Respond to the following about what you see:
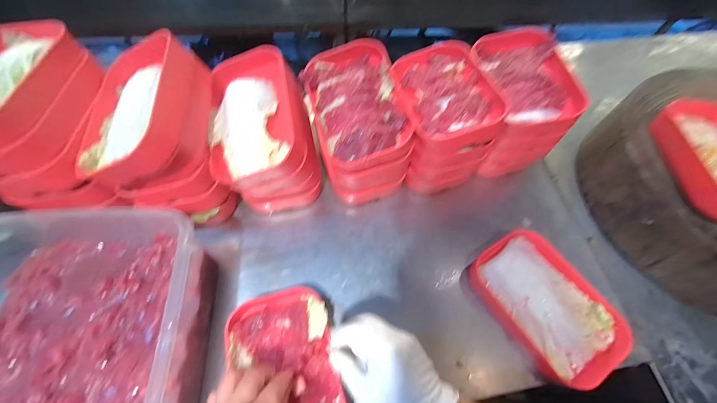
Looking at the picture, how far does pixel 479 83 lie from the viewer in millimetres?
445

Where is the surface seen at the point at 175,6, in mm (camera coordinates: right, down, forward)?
(-930, -988, 1533)

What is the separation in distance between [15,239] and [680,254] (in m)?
0.85

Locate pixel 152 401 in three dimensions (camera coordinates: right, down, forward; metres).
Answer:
(-0.179, 0.174, 0.262)

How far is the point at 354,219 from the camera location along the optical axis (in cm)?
48.2

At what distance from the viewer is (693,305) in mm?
425

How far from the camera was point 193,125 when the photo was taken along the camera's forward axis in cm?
37.0

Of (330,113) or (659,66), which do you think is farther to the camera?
(659,66)

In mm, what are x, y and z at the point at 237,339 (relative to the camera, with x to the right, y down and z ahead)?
(-149, 170, 373)

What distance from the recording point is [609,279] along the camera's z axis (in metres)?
0.45

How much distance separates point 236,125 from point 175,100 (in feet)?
0.24

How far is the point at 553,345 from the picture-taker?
38.4 centimetres

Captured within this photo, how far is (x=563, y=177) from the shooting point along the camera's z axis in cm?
54.4

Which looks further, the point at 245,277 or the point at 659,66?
the point at 659,66

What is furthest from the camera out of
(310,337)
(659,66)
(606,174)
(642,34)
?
(642,34)

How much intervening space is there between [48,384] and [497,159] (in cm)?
62.9

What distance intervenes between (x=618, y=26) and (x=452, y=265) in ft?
6.22

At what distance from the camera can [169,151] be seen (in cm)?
33.7

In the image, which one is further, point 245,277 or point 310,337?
point 245,277

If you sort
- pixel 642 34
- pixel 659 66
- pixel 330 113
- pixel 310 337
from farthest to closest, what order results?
1. pixel 642 34
2. pixel 659 66
3. pixel 330 113
4. pixel 310 337

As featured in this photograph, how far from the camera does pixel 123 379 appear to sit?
0.32 metres

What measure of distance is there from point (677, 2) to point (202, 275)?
2.01m

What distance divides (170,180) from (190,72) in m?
0.14
